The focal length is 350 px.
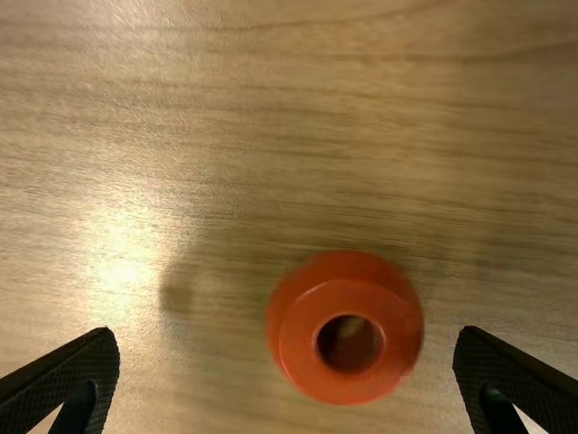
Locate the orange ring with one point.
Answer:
(304, 337)

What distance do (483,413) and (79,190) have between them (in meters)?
0.123

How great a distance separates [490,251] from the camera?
0.104 meters

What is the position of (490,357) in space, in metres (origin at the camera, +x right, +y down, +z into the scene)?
(0.046, 0.031, 0.077)

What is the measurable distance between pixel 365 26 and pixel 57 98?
89mm

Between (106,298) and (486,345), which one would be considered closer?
(486,345)

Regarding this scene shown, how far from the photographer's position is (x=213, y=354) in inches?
4.48

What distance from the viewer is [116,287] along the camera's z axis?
11.0 cm

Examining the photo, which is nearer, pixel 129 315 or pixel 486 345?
pixel 486 345

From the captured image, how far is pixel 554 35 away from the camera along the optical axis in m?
0.092

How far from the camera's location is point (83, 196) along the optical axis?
0.105 metres

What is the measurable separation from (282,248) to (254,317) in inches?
0.97

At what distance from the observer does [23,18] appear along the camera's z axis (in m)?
0.096

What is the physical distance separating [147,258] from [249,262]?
32 millimetres

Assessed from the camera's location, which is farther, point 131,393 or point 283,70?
point 131,393

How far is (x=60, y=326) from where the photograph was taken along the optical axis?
4.49 inches

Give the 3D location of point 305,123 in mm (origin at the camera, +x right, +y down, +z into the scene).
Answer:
(6, -27, 98)

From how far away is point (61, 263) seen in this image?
0.110m
